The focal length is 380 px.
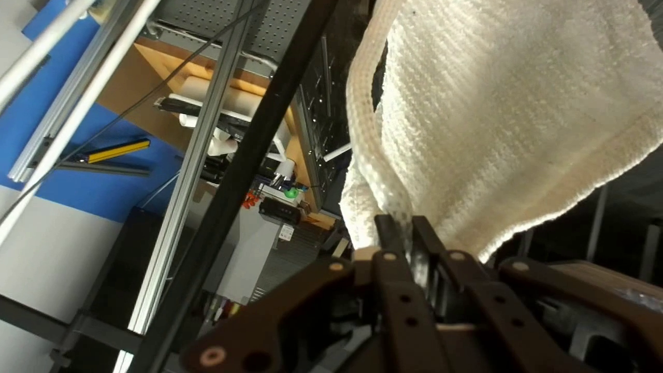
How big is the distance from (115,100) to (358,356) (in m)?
1.633

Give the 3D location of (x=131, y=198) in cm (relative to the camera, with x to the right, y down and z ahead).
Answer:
(-104.7, 5.0, 197.6)

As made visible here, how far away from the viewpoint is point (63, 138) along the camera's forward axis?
1285 mm

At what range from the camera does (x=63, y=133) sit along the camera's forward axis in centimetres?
128.0

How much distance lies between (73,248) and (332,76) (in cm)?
143.5

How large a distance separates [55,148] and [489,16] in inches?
58.64

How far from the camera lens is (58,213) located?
163.3 centimetres

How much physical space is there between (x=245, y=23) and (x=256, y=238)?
2.265m

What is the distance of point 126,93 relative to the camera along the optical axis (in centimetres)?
144.6

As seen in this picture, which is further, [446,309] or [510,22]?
[510,22]

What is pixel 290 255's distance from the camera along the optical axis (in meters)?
3.142

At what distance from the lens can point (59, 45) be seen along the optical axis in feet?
4.284

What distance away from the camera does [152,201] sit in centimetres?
207.0

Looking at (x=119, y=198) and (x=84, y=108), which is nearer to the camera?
(x=84, y=108)

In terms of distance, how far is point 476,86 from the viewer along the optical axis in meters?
0.219

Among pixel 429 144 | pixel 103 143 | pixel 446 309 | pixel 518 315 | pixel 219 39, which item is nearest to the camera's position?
pixel 518 315

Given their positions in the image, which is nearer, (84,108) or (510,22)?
(510,22)

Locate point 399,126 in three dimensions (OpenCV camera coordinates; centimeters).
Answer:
(3.7, -3.5, 21.5)

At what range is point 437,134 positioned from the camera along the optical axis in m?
0.213

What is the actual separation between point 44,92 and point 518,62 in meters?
1.613

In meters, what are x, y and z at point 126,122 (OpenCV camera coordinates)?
(-0.934, -0.301, 1.719)

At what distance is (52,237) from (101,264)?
0.379 meters

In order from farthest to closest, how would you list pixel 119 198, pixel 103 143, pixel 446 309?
pixel 119 198 > pixel 103 143 > pixel 446 309
